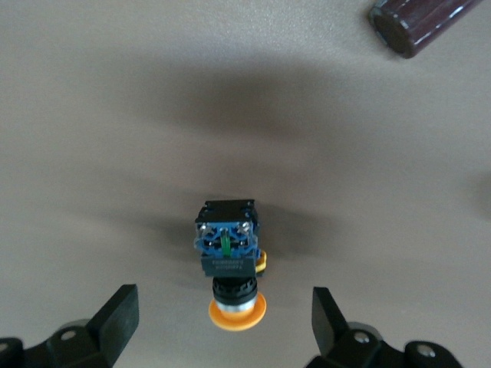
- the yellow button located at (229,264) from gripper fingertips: 0.017 m.
